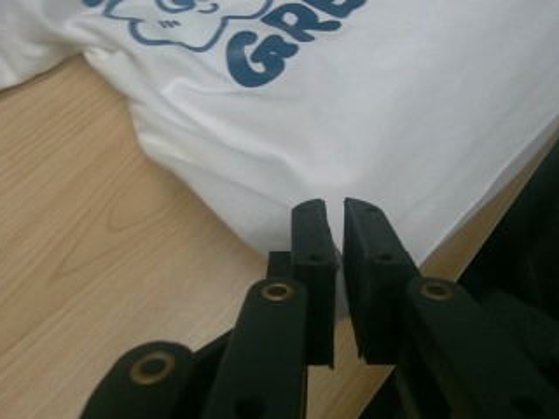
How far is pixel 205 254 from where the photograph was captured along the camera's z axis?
0.16 meters

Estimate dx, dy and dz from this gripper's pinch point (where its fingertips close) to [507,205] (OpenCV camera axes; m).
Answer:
(0.083, -0.009, 0.044)

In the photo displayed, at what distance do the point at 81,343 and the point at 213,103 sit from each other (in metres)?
0.12

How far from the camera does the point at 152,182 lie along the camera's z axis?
0.596 feet

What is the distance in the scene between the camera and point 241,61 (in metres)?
0.20

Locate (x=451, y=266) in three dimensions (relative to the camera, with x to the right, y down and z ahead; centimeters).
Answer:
(7.0, 2.3, 15.1)

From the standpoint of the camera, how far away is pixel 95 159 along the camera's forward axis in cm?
19.0

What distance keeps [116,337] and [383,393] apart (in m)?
0.11

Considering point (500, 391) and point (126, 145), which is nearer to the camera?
point (500, 391)

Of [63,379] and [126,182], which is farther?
[126,182]

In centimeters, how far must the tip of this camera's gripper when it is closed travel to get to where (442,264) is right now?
6.5

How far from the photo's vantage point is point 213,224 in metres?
0.17

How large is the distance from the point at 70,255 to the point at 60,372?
4.8 cm

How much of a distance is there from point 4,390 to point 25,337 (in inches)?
0.76

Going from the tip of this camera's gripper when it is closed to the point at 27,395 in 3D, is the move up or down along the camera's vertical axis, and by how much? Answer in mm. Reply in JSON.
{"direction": "down", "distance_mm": 64}

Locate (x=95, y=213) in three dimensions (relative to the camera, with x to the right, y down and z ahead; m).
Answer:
(-0.085, 0.002, 0.178)

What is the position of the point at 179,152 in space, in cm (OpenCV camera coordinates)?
(-4.6, -2.6, 17.8)

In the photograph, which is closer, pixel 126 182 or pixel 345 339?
pixel 345 339

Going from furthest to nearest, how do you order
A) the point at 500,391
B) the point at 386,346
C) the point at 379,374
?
the point at 379,374, the point at 386,346, the point at 500,391

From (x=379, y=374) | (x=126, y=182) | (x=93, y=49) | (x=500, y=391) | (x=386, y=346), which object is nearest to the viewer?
(x=500, y=391)

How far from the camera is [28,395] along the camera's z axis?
0.486 feet

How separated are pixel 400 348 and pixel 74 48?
22.5 centimetres

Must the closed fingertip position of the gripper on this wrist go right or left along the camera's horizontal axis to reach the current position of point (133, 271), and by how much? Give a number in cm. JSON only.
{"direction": "left", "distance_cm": 7.6}

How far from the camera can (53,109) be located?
207 millimetres

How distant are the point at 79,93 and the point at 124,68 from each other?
0.03 meters

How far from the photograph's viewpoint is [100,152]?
192 mm

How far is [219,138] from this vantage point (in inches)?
6.87
